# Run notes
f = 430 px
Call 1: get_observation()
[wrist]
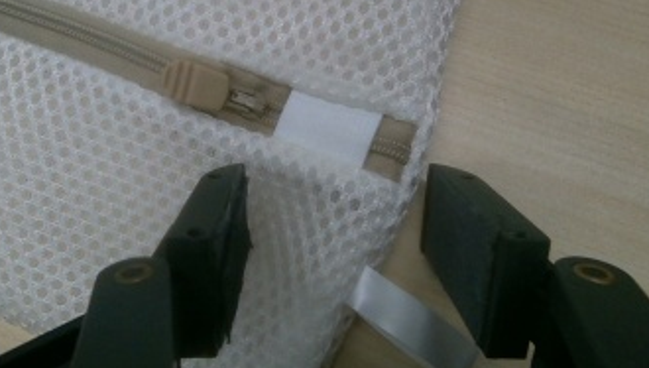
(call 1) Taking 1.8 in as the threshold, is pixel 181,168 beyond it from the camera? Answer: yes
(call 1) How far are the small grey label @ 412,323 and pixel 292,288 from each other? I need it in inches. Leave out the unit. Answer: 1.1
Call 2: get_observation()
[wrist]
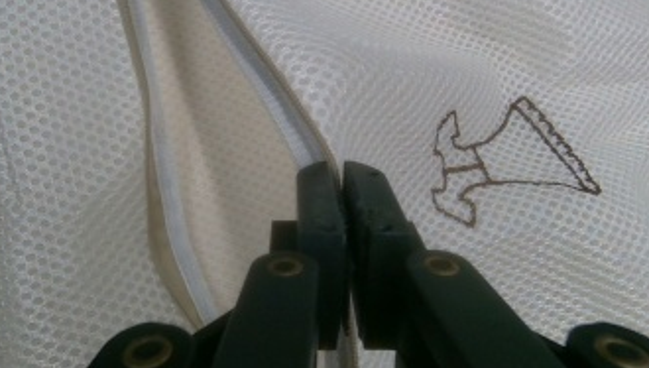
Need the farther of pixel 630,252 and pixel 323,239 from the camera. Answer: pixel 630,252
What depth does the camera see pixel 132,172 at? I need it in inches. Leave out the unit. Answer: 5.8
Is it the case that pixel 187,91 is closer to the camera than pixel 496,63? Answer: yes
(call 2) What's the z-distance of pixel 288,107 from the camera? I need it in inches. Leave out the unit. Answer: 5.4
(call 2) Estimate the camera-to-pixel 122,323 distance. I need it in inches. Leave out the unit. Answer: 5.3
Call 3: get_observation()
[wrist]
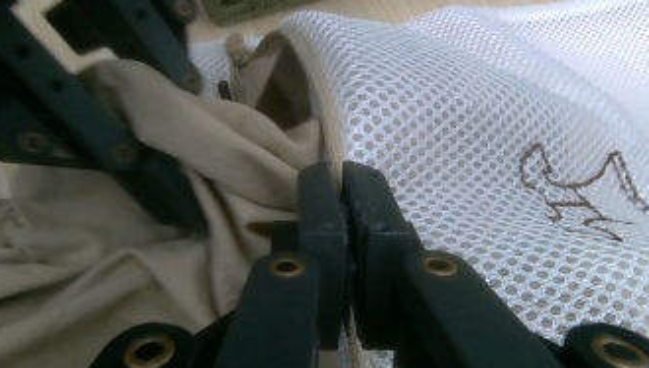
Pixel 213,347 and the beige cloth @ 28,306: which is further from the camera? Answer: beige cloth @ 28,306
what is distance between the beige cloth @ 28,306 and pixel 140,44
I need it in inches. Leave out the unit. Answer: 5.7
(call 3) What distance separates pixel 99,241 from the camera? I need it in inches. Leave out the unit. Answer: 7.0
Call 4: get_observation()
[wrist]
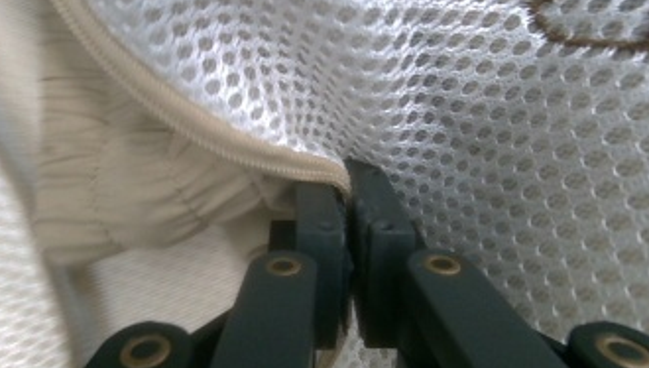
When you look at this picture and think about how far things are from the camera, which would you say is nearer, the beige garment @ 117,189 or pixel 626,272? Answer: pixel 626,272
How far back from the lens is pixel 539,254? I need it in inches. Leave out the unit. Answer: 3.8
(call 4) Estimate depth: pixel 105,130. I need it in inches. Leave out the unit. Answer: 4.3
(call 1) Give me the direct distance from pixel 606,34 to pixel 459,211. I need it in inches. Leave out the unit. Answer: 3.0
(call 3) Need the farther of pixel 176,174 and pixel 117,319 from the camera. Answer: pixel 117,319
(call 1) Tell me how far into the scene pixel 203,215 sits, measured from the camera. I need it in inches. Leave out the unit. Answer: 2.9
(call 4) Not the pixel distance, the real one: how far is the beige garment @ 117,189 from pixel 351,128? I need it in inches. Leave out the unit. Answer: 2.5
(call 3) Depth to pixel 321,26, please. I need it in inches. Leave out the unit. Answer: 6.7
